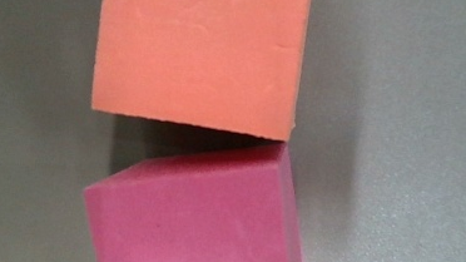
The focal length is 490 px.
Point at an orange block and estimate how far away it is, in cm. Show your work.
Position in the image: (206, 3)
Endpoints: (103, 5), (304, 29)
Span in the image = √((304 - 103)² + (29 - 5)²) = 202 px
Physical span ≈ 5.8 cm
Depth = focal length · physical span / span in the image = 490 · 5.8 / 202 = 14.1 cm
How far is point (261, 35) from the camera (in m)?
0.133
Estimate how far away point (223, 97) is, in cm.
13.5
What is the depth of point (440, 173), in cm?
18.5
